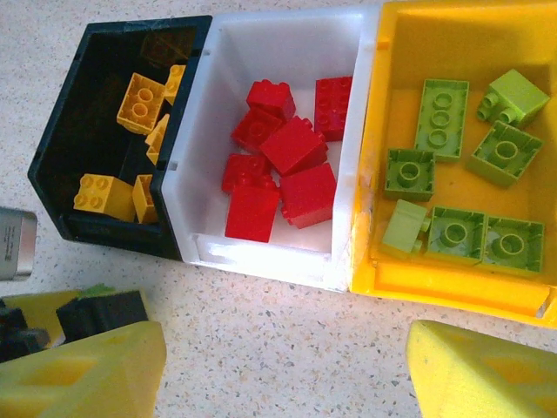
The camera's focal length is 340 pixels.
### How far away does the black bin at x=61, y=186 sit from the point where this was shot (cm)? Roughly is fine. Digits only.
27

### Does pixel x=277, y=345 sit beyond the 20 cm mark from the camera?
yep

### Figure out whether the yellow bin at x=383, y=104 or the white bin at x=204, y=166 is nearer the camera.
yellow bin

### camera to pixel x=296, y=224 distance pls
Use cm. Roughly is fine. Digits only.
25

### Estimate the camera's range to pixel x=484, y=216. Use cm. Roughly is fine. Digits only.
21

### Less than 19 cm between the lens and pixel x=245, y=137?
nope

